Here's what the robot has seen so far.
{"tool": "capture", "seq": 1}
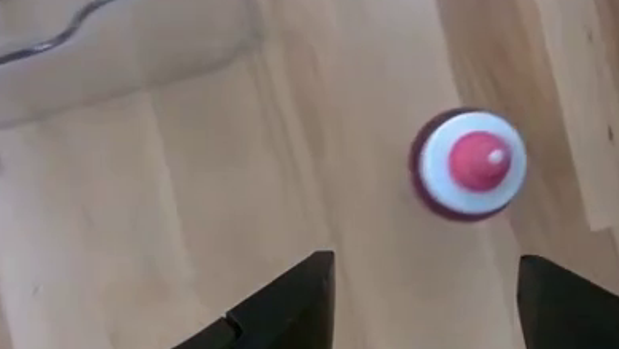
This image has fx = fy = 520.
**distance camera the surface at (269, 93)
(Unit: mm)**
Roughly 239 mm.

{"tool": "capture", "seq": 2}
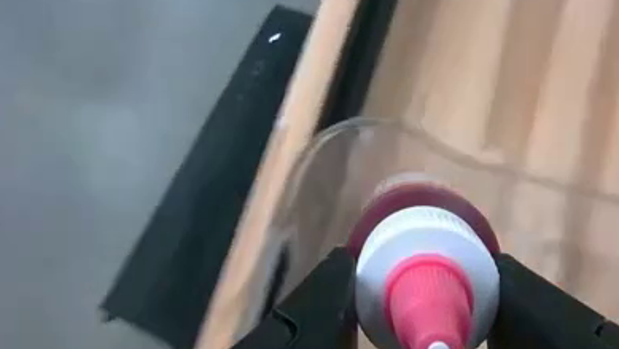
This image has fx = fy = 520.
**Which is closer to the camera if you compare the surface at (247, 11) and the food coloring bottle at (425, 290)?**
The food coloring bottle at (425, 290).

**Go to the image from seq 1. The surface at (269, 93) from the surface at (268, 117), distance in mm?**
Roughly 11 mm.

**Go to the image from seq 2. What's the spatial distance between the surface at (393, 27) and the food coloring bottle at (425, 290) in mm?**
Roughly 251 mm.

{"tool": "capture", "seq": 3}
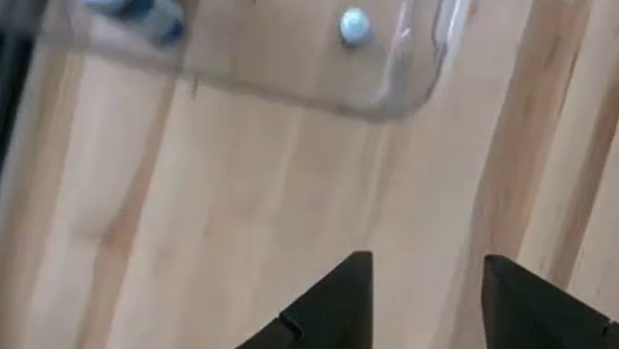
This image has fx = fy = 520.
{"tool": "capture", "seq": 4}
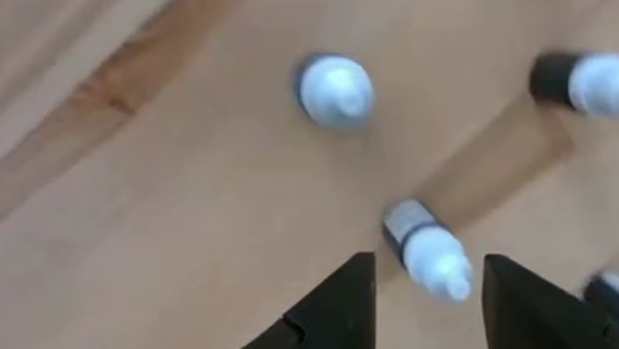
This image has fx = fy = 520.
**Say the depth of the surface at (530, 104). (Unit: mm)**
Roughly 177 mm.

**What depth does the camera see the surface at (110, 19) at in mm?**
Roughly 156 mm.

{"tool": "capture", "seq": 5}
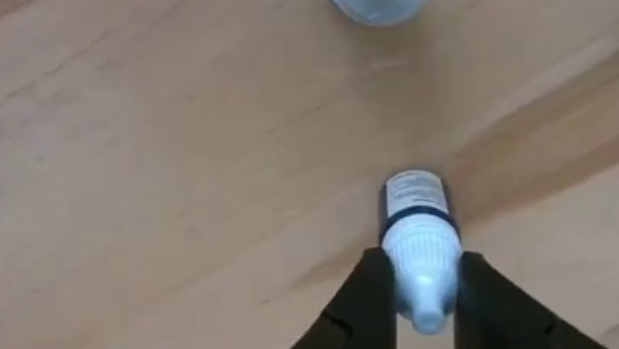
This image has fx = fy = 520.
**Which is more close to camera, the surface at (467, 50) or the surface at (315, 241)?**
The surface at (467, 50).

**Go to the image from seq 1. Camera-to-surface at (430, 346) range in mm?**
Roughly 226 mm.

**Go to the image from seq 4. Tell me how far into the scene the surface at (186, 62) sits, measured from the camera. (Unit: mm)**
Roughly 161 mm.

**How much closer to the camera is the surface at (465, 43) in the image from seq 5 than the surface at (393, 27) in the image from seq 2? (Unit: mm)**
186 mm.

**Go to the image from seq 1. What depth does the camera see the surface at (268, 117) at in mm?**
Roughly 239 mm.

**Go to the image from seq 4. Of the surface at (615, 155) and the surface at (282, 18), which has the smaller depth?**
The surface at (282, 18).

